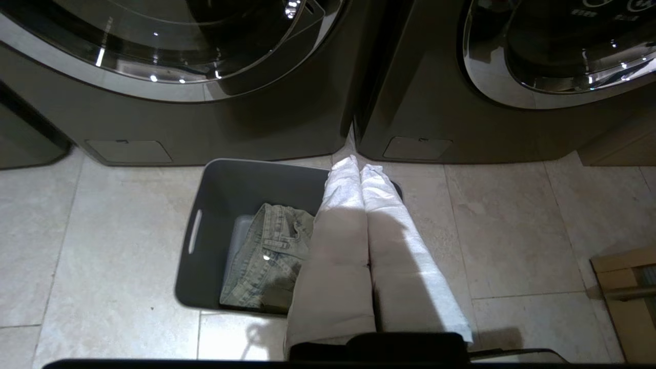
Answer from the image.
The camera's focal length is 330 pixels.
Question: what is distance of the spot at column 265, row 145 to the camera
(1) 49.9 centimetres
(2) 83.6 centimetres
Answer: 2

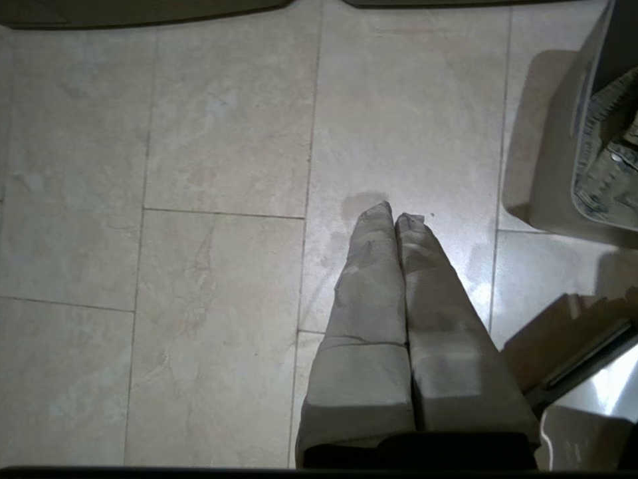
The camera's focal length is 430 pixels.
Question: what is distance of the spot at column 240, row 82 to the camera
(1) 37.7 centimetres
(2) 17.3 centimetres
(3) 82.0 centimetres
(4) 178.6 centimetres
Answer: 3

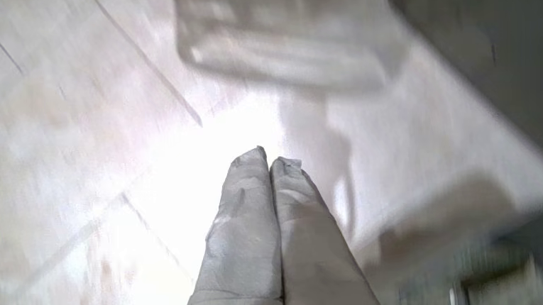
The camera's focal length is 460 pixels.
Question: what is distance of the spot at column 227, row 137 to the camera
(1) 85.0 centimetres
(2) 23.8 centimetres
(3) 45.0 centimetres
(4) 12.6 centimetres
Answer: 1

